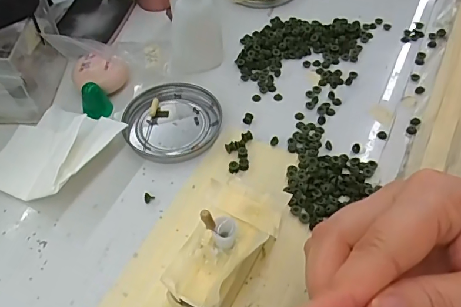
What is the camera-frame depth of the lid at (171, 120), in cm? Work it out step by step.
Edges: (121, 120), (222, 120)
Physical span across the line of sight ≈ 8.2 cm
Span in the image = 222 − 121 = 101 px
Focal length ≈ 420 px
Distance = focal length × physical span ÷ span in the image = 420 × 8.2 ÷ 101 = 34.1 cm
